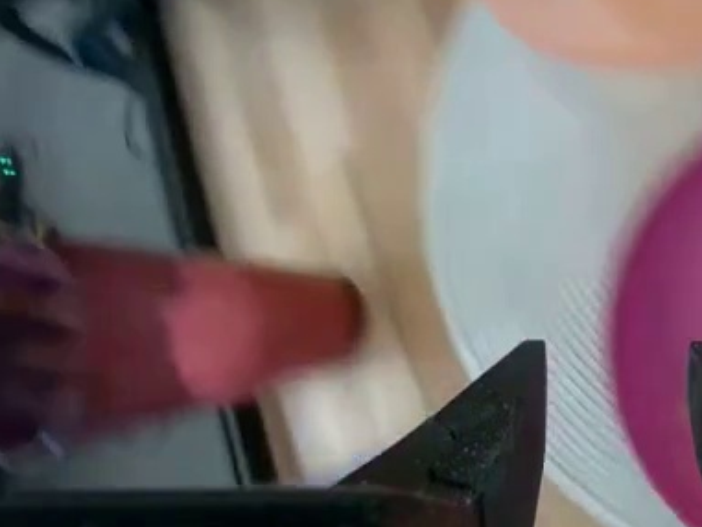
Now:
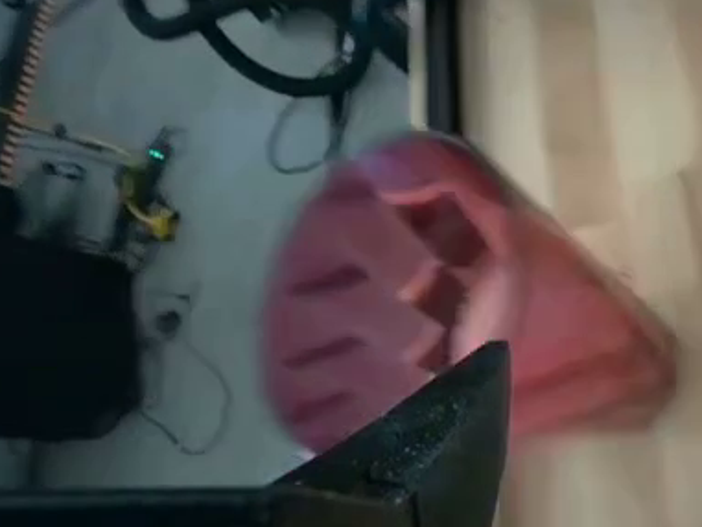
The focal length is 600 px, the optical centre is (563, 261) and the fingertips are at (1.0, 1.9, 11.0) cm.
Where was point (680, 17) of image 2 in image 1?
[324, 14]
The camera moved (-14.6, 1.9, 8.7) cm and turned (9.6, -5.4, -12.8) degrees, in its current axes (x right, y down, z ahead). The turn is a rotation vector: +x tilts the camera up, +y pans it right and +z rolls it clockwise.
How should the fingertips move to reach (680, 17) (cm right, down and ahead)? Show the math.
Match in image 1: (324, 14)
Lens distortion: small
Without the rotation = (324, 14) rotated by (-9.6, 5.4, 12.8) degrees = (443, 93)
Disparity in x = 443 - 680 = -237 px
Pixels from centre = 443 - 563 = -120 px
Depth = (focal length · move right - pixels from centre · move ahead) / disparity = (600 · (-14.6) - (-120) · 8.7) / (-237) = (-8760 - (-1044)) / (-237) = -7716 / (-237) = 32.6 cm
Right of the camera = (x - centre x) · depth / focal length = (680 - 563) · 32.6 / 600 = 6.4 cm
Down from the camera = (y - centre y) · depth / focal length = (17 - 261) · 32.6 / 600 = -13.3 cm
From the fingertips = (right, down, depth) - fingertips = (6.4, -13.3, 32.6) - (1.0, 1.9, 11.0) = (5.4, -15.2, 21.6) cm
Between the fingers? no
